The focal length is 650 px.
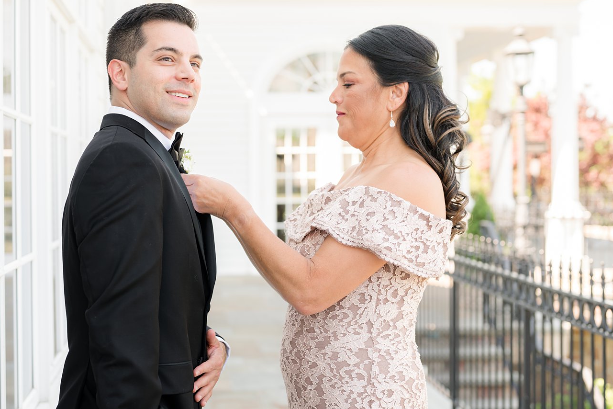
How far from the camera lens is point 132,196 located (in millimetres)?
1488

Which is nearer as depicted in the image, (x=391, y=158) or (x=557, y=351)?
(x=391, y=158)

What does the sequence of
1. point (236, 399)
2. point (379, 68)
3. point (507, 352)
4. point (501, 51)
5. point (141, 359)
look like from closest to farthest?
point (141, 359) → point (379, 68) → point (236, 399) → point (507, 352) → point (501, 51)

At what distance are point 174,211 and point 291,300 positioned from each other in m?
0.61

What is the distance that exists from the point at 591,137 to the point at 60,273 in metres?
28.2

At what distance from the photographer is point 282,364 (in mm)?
2400

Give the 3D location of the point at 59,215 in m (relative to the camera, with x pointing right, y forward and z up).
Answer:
(-1.36, 3.53, -0.06)

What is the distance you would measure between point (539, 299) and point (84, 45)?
3880 millimetres

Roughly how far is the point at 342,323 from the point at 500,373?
6.30 metres

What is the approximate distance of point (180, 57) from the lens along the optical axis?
1.83 meters

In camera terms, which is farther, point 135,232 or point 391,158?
point 391,158

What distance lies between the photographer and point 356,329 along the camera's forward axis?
217 centimetres

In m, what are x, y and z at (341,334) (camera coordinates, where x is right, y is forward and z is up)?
(0.12, 2.17, -0.43)

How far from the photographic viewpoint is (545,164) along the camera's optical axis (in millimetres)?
28536

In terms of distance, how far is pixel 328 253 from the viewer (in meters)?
2.07

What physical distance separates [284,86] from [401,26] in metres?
9.72

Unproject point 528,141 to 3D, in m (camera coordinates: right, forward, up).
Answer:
(3.82, 11.27, 1.08)

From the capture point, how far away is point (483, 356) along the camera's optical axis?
659 cm

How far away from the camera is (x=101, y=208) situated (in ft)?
4.82

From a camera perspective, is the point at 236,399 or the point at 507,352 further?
the point at 507,352

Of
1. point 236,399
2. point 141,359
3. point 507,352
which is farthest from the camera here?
point 507,352

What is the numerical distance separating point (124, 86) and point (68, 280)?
1.87ft

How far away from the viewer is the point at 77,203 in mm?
1492
